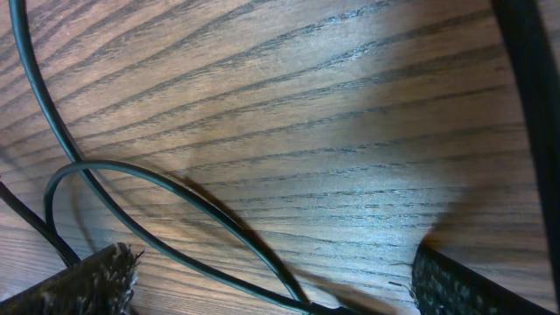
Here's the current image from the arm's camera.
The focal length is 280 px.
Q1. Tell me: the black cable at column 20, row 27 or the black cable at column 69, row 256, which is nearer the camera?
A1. black cable at column 20, row 27

